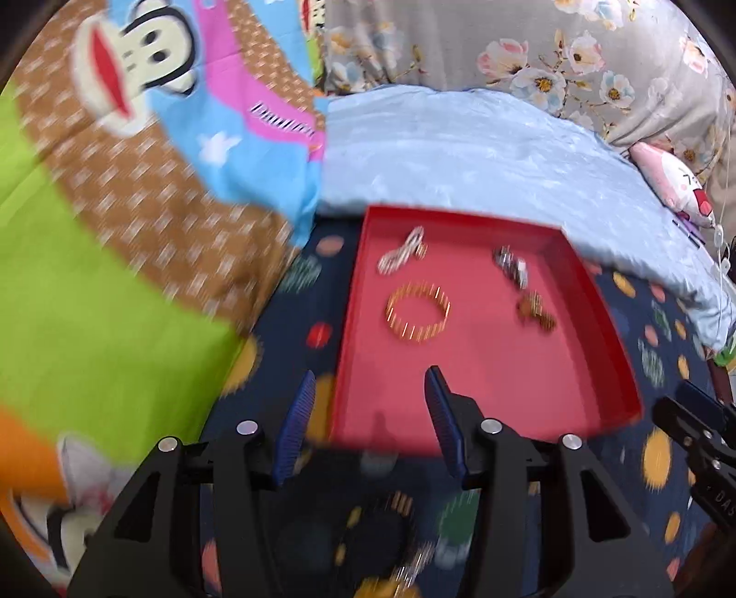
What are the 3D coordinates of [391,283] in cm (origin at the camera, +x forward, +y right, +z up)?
(28.4, 2.3, 1.6)

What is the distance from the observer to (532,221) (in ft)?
1.02

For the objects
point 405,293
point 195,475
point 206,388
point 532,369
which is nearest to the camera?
point 195,475

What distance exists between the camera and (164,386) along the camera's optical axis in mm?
152

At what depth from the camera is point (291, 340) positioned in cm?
24.3

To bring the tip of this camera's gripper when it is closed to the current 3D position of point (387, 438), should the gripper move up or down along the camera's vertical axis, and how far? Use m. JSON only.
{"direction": "down", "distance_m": 0.065}

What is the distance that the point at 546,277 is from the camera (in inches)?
11.62

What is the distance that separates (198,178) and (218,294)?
0.463 ft

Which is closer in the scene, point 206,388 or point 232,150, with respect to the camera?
point 206,388

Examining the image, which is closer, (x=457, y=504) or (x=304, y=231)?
(x=457, y=504)

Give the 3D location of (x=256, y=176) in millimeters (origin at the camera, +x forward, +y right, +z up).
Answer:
(283, -126, 139)

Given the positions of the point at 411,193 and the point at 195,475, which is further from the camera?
the point at 411,193

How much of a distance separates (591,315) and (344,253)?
28.1cm

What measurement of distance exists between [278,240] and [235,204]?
7.7 cm

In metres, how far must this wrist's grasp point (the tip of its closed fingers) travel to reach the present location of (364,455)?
0.09

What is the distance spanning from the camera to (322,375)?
8.68 inches

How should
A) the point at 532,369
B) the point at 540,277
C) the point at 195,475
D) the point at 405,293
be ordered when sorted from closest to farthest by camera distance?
the point at 195,475 < the point at 532,369 < the point at 405,293 < the point at 540,277

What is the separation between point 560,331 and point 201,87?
0.53m

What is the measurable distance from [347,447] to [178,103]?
1.292ft

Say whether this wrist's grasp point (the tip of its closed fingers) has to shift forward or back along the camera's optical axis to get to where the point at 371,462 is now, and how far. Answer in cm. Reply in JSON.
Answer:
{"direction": "forward", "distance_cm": 4.3}

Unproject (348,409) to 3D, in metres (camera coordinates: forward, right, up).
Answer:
(0.200, -0.015, -0.082)

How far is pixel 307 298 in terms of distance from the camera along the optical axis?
0.28 metres

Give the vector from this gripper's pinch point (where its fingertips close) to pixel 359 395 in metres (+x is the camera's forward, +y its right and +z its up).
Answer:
(0.077, -0.006, -0.039)

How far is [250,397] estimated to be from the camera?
20.5 cm

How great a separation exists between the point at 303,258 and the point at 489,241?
0.22 m

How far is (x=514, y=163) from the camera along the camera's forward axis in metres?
0.44

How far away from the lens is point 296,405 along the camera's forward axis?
3.61 inches
